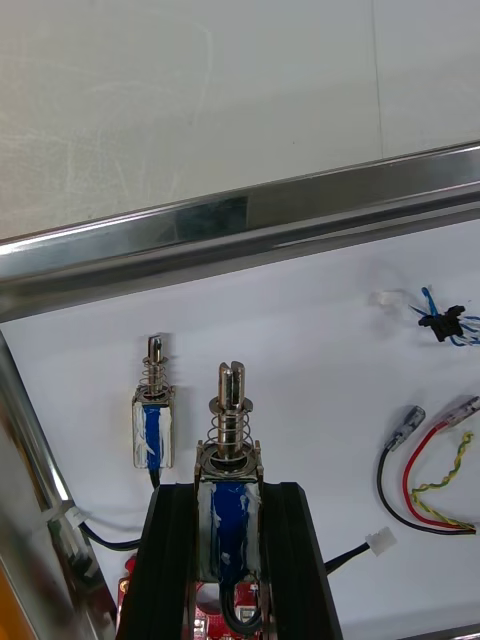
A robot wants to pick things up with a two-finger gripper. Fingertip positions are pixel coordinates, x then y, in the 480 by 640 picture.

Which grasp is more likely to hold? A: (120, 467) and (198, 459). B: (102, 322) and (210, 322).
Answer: A

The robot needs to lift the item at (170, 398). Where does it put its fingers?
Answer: [[108, 411], [202, 409]]

